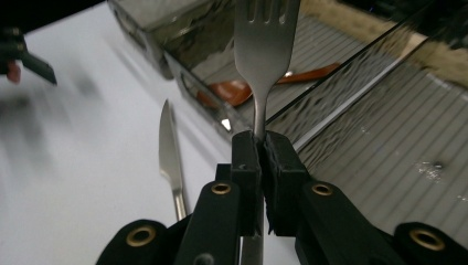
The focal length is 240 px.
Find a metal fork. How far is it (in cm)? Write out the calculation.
Pixel: (264, 31)
Edge pixels: (236, 66), (285, 71)
Size in pixels = √((285 - 236)² + (71 - 66)²) = 49 px
Physical size ≈ 1.9 cm
Distance from the camera = focal length · physical size / size in pixels = 240 · 1.9 / 49 = 9.3 cm
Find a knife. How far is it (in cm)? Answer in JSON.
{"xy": [169, 157], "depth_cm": 25.2}
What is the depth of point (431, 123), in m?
0.249
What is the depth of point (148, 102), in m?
0.310
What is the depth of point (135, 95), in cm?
32.0
